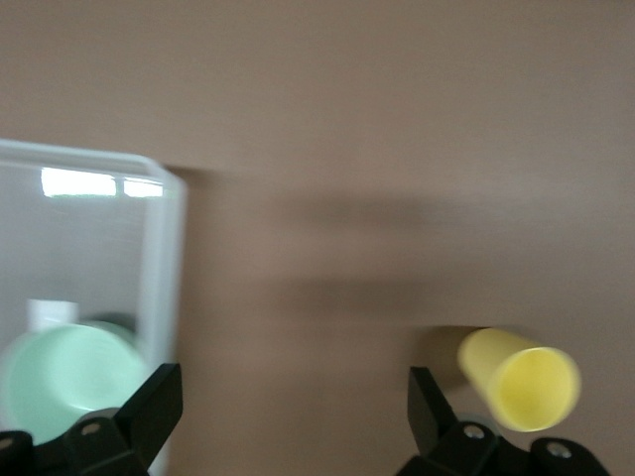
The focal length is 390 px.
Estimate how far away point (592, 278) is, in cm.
41.1
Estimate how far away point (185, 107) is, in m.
0.35
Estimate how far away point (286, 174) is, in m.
0.37
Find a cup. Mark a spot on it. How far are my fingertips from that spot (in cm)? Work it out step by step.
Where the fingertips would meet: pixel (296, 387), depth ≈ 16.4 cm
Cup: pixel (539, 389), depth ≈ 36.1 cm
Forward = object depth − fingertip depth = 36.1 − 16.4 = 19.7 cm
Right of the fingertips ≈ 21.8 cm
Down from the fingertips ≈ 7.7 cm
Distance = √(forward² + right² + down²) = √(19.7² + 21.8² + 7.7²) = 30.4 cm
